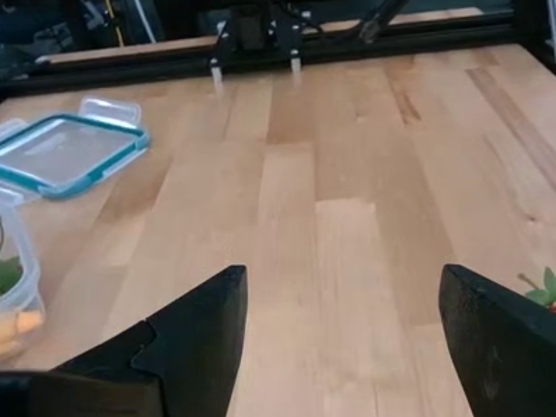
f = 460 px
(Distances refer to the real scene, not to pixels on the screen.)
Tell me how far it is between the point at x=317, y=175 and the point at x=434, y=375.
That's roughly 21.0 centimeters.
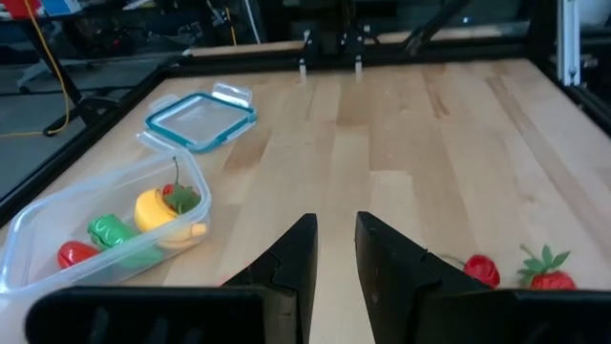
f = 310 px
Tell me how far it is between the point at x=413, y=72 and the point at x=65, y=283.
That's roughly 56.7 centimeters.
